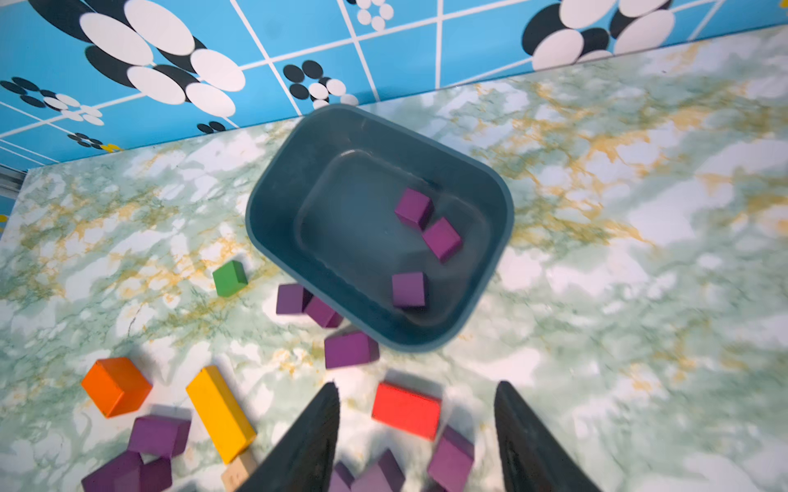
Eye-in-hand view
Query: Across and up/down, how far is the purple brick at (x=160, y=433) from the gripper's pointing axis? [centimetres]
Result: It's 26 cm left and 20 cm down in the gripper's frame.
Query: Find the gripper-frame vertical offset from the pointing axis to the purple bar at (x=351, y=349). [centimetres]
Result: The TCP, moving up or down in the tool frame to center on the purple bar at (x=351, y=349), needs to go 12 cm down.
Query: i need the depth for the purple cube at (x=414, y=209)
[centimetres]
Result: About 28 cm.
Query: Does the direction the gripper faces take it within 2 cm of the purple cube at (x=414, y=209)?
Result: yes
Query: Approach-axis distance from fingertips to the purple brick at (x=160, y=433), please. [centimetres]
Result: Around 10 cm to go.
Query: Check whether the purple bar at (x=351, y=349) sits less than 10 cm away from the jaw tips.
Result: no
